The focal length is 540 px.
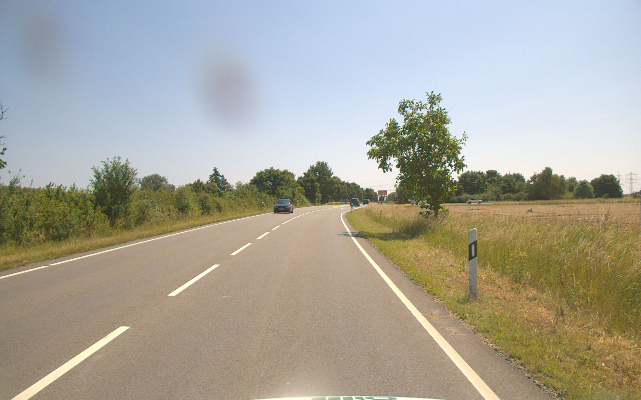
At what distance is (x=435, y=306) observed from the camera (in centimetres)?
773

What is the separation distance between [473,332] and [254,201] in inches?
2574

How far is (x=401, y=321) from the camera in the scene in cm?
683

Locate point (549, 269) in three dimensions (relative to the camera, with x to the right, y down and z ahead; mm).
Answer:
(4152, 1282, 9999)

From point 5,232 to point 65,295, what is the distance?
9365mm

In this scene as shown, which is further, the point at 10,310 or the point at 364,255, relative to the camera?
the point at 364,255

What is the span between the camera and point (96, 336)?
5900 millimetres

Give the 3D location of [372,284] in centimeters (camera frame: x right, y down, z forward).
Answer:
(83, 150, 969)

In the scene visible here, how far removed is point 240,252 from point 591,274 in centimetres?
925

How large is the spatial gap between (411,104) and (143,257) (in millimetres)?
14931

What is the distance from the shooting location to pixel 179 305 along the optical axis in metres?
7.63

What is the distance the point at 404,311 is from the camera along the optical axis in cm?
740

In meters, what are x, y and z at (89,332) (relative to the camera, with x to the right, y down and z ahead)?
(-2.67, 1.46, 6.08)

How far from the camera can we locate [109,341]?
5698 mm

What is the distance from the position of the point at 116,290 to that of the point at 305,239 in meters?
11.6

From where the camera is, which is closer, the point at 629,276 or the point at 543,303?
the point at 629,276

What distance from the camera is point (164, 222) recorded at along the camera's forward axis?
29.7 meters

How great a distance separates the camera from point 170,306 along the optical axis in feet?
24.6

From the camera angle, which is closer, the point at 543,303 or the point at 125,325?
the point at 125,325

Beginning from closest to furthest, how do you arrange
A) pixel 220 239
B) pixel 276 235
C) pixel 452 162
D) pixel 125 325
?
pixel 125 325 < pixel 220 239 < pixel 276 235 < pixel 452 162

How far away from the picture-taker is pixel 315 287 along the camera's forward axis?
9.23 m

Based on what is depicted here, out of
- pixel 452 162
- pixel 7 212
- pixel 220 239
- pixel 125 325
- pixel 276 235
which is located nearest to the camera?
pixel 125 325

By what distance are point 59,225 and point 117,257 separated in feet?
28.6
